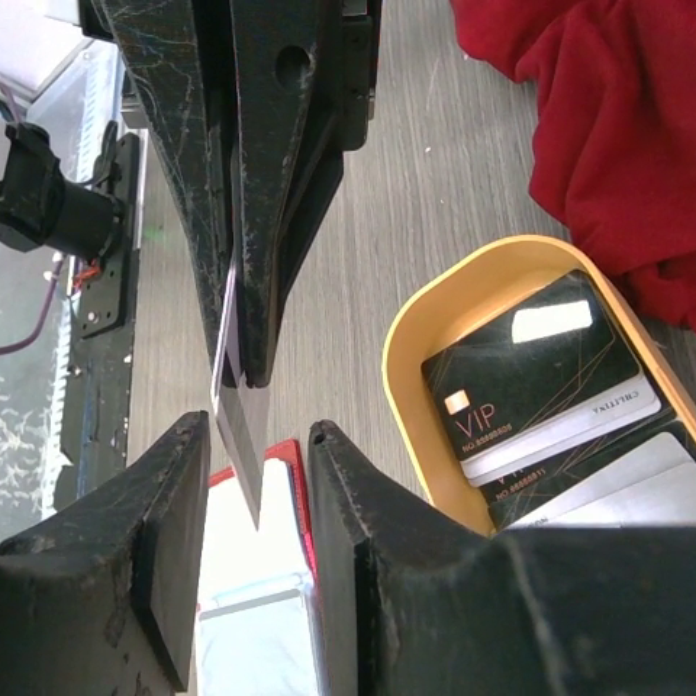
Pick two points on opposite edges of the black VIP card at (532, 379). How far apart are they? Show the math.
True span ≈ 5.2 cm
Endpoints: (499, 316), (552, 417)
Span in the image = √((552 - 499)² + (417 - 316)²) = 114 px
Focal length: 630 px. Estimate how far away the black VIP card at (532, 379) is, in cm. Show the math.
Depth = focal length · true span / span in the image = 630 · 5.2 / 114 = 28.7 cm
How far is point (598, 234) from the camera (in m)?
0.251
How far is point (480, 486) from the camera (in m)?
0.281
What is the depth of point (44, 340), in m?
0.649
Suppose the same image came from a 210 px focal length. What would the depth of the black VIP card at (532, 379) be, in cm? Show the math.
Depth = focal length · true span / span in the image = 210 · 5.2 / 114 = 9.6 cm
